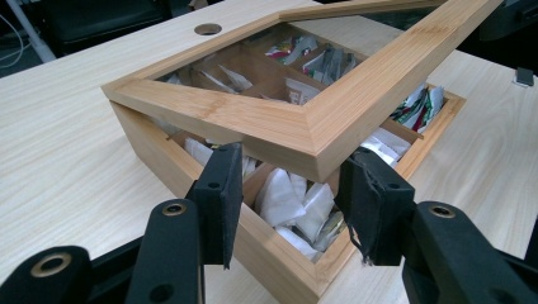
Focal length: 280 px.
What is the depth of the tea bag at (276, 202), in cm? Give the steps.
Actual span ≈ 3.4 cm
Edges: (266, 181), (287, 224)
Span in the image = √((287 - 266)² + (224 - 181)²) = 48 px
Distance = focal length × actual span / span in the image = 280 × 3.4 / 48 = 19.8 cm
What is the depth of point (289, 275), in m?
0.152
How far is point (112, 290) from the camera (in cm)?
5.9
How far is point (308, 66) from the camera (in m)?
0.279
